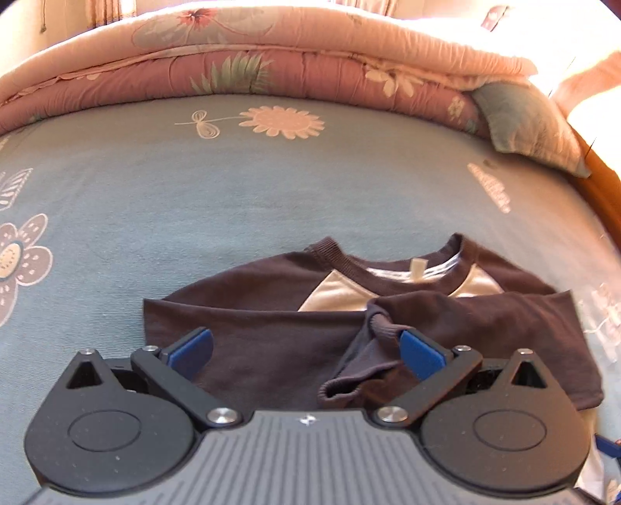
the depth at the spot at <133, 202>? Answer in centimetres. 28.7 centimetres
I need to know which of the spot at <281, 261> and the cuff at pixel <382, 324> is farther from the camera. the spot at <281, 261>
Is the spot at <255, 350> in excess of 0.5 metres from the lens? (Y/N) N
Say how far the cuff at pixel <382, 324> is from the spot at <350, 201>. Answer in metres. 0.178 metres
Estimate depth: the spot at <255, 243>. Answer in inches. 10.8 inches
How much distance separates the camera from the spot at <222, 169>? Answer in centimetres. 34.4 centimetres
